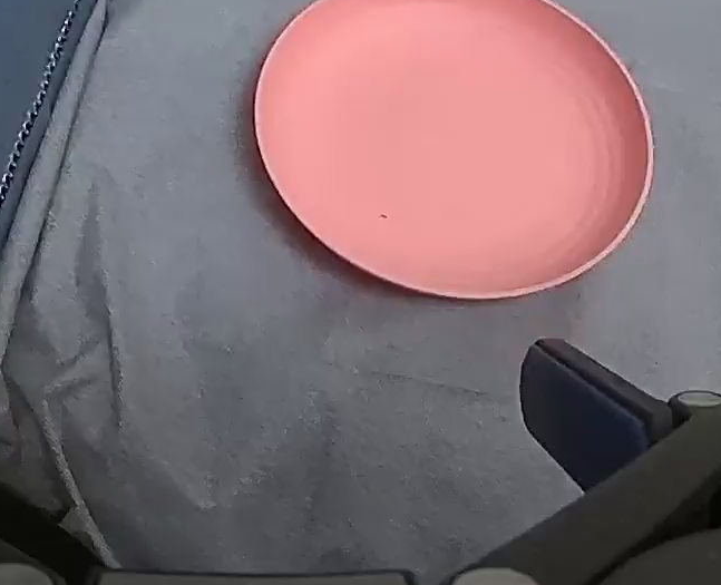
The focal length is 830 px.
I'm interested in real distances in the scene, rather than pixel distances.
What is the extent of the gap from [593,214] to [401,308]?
0.106 m

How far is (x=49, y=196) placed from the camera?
36.9 cm

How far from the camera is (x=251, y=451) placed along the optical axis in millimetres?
343

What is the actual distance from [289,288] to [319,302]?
0.015 meters

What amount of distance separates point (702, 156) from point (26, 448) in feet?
1.212

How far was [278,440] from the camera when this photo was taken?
34.6 cm

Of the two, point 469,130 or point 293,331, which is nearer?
point 293,331

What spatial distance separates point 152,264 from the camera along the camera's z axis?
14.56 inches

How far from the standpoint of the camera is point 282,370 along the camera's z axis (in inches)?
14.09

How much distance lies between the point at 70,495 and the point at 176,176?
16.0 centimetres

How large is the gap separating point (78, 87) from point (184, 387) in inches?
6.74

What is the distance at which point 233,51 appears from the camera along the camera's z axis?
428mm

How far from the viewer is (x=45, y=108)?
38.0 centimetres

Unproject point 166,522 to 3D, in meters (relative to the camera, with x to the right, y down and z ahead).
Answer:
(-0.078, 0.097, 0.331)

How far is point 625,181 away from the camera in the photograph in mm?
398

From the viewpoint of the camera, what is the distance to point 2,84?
0.333 m

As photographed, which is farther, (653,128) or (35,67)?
(653,128)

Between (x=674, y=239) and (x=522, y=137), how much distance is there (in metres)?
0.096

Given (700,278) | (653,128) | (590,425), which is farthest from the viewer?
(653,128)

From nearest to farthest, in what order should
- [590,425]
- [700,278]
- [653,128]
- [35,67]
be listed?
[590,425] < [35,67] < [700,278] < [653,128]

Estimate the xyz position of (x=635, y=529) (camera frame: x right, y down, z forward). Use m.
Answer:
(0.027, 0.024, 0.076)

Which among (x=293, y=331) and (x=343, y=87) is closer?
(x=293, y=331)

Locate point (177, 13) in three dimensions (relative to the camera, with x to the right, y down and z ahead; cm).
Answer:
(-10.1, -15.4, 43.4)
